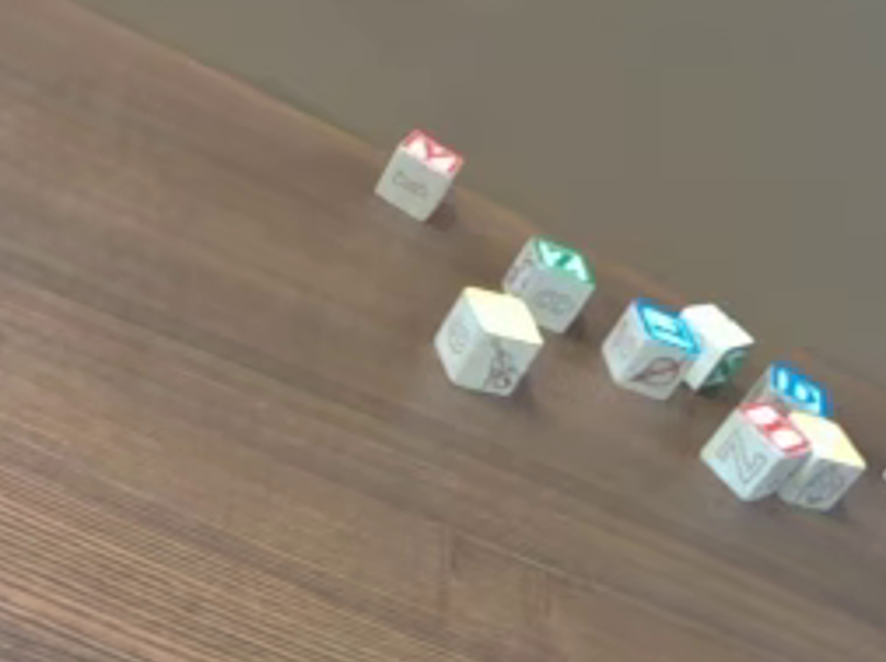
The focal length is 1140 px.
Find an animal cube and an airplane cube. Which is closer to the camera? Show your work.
Animal cube: pixel (488, 334), depth ≈ 45.5 cm
Airplane cube: pixel (653, 348), depth ≈ 52.1 cm
Compare the depths: 45.5 < 52.1
Closer to the camera: animal cube
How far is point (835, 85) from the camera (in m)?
0.600
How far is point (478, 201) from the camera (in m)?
0.628
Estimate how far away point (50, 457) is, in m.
0.334
